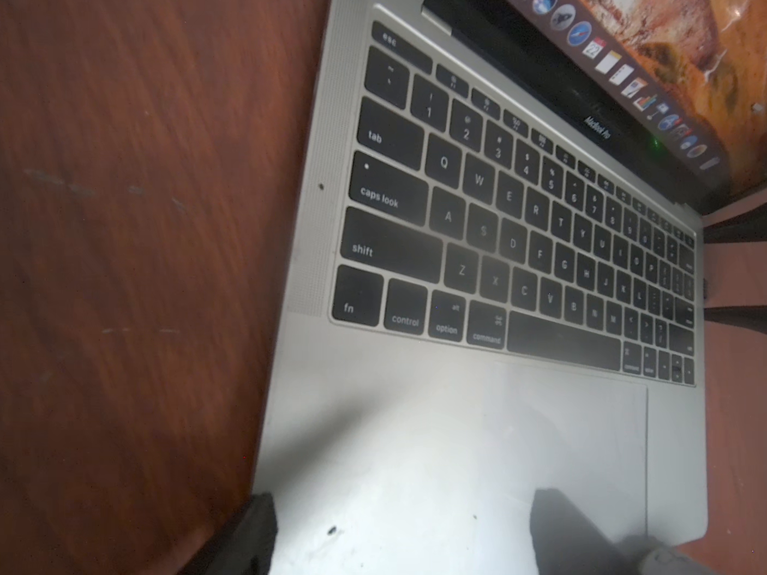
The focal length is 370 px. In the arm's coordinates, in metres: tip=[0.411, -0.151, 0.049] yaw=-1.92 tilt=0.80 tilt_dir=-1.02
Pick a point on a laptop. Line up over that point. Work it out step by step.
Laptop: at (401, 441)
Where the gripper would land: (361, 474)
Gap right in the picture ≈ 0.015 m
Gap up in the picture ≈ 0.008 m
Picture right, in the arm's axes = (cos(yaw), sin(yaw)) = (cos(-1.92), sin(-1.92)) = (-0.342, -0.940)
Picture up, in the arm's axes = (-sin(yaw), cos(yaw)) = (0.940, -0.342)
Move = gap right × picture right + gap up × picture up = 0.015 × (-0.342, -0.940) + 0.008 × (0.940, -0.342) = (0.002, -0.017) m
Goal = tip + move = (0.411, -0.151) + (0.002, -0.017) = (0.413, -0.168) m
Length of the move = √(0.002² + (-0.017)²) = 0.017 m
Lined up before the move (within 0.02 m)? 0.017 < 0.02, so yes
